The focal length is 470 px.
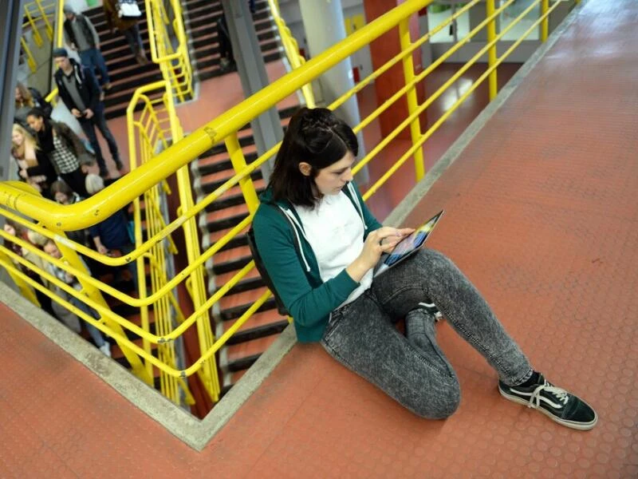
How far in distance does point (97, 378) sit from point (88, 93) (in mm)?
4351

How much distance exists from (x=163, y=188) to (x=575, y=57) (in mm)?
4851

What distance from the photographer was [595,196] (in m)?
2.45

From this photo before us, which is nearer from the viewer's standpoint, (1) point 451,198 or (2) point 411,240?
(2) point 411,240

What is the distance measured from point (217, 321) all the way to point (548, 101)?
4.33 m

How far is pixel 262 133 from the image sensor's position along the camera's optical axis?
17.9 ft

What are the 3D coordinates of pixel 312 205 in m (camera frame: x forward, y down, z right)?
(1.67, -0.12, -0.02)

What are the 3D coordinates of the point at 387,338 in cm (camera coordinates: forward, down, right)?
(167, 35, 24)

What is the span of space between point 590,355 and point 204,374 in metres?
3.28

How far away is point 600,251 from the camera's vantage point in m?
2.14

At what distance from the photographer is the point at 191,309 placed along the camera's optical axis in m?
6.04

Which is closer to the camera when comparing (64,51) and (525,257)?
(525,257)

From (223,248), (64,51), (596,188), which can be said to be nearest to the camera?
(596,188)

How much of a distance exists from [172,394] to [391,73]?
22.5 feet

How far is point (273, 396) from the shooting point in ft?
6.08

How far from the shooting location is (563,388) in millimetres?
1659

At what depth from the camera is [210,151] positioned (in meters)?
6.94

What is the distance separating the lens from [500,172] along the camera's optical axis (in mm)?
2807

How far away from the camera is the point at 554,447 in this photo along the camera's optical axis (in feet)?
4.94

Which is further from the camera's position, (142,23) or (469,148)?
(142,23)

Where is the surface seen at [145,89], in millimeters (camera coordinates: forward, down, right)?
(5062, -1604, -1851)

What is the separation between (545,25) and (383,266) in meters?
4.07

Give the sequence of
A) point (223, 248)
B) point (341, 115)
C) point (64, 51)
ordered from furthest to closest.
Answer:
point (341, 115) > point (223, 248) > point (64, 51)
